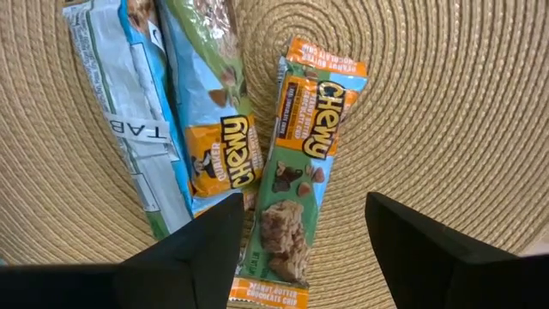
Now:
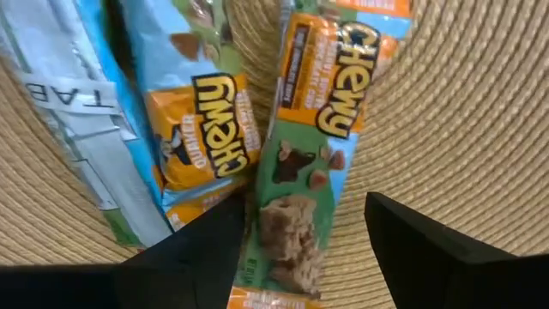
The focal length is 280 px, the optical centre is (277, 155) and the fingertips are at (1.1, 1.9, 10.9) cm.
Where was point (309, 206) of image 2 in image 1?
[298, 210]
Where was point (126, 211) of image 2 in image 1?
[164, 213]
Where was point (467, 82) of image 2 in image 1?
[413, 119]
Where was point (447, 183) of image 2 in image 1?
[405, 194]
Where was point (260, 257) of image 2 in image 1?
[261, 251]
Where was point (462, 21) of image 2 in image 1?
[405, 77]
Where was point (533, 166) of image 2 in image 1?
[468, 180]
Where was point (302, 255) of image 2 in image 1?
[293, 248]
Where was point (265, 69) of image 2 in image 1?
[266, 109]
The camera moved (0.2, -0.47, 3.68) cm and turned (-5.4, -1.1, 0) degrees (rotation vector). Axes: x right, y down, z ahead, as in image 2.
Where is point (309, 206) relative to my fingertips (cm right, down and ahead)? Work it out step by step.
Match in image 1: (298, 210)
Lens distortion: small
Corrected for the turn = (298, 210) rotated by (5.4, 1.1, 0) degrees = (303, 183)
Disparity in y = 183 - 206 = -23 px
Pixels from centre = 183 - 155 = 28 px
Depth = (focal length · move down - pixels from centre · move ahead) / disparity = (280 · (-0.47) - 28 · 3.68) / (-23) = (-131.6 - 103.04) / (-23) = -234.64 / (-23) = 10.2 cm
Right of the camera = (x - centre x) · depth / focal length = (309 - 277) · 10.2 / 280 = 1.2 cm
Down from the camera = (y - centre y) · depth / focal length = (206 - 155) · 10.2 / 280 = 1.9 cm
Offset = (right, down, depth) - fingertips = (1.2, 1.9, 10.2) - (1.1, 1.9, 10.9) = (0.1, 0.0, -0.7) cm
Between the fingers? yes
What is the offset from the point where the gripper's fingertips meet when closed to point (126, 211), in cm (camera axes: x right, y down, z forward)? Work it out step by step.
Match in image 1: (164, 213)
Lens distortion: small
Corrected for the turn = (164, 213) rotated by (5.4, 1.1, 0) degrees = (172, 186)
Disparity in x = 172 - 126 = 46 px
Pixels from centre = 172 - 277 = -105 px
Depth = (focal length · move right - pixels from centre · move ahead) / disparity = (280 · 0.2 - (-105) · 3.68) / 46 = (56 - (-386.4)) / 46 = 442.4 / 46 = 9.6 cm
Right of the camera = (x - centre x) · depth / focal length = (126 - 277) · 9.6 / 280 = -5.2 cm
Down from the camera = (y - centre y) · depth / focal length = (211 - 155) · 9.6 / 280 = 1.9 cm
Offset = (right, down, depth) - fingertips = (-5.2, 1.9, 9.6) - (1.1, 1.9, 10.9) = (-6.3, 0.0, -1.3) cm
Between the fingers? no
